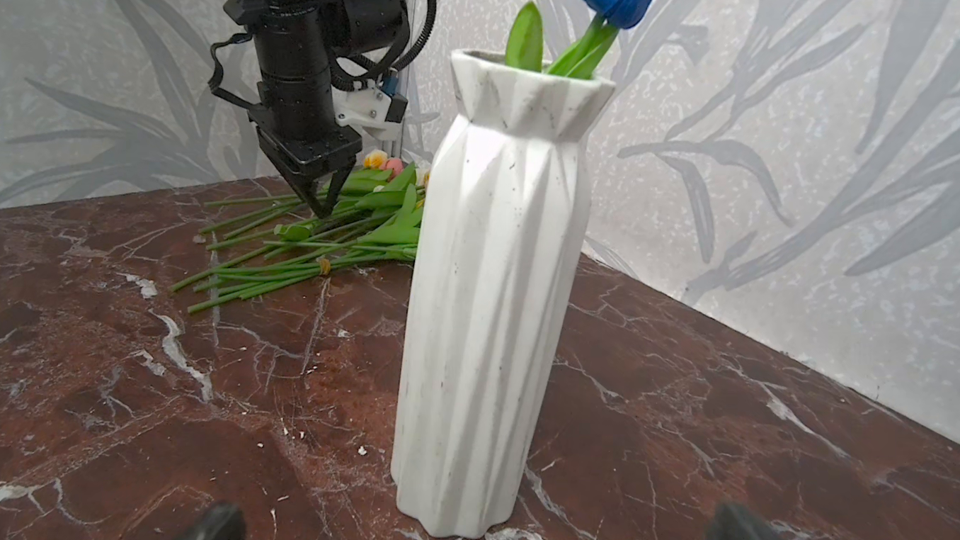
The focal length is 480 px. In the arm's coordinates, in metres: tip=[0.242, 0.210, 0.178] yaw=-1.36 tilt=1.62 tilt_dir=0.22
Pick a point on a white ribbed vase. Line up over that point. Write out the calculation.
White ribbed vase: at (493, 301)
Going straight down, the gripper lands: below the picture
Error right in the picture ≈ 0.015 m
Error up in the picture ≈ 0.118 m
Picture right, in the arm's axes = (cos(yaw), sin(yaw)) = (cos(-1.36), sin(-1.36)) = (0.209, -0.978)
Picture up, in the arm's axes = (-sin(yaw), cos(yaw)) = (0.978, 0.209)
Move = error right · picture right + error up · picture up = 0.015 · (0.209, -0.978) + 0.118 · (0.978, 0.209) = (0.119, 0.010) m
New position = tip + move = (0.242, 0.210) + (0.119, 0.010) = (0.361, 0.220) m
Length of the move = √(0.119² + 0.010²) = 0.119 m
Lined up to begin with (within 0.02 m)? 0.119 ≥ 0.02, so no
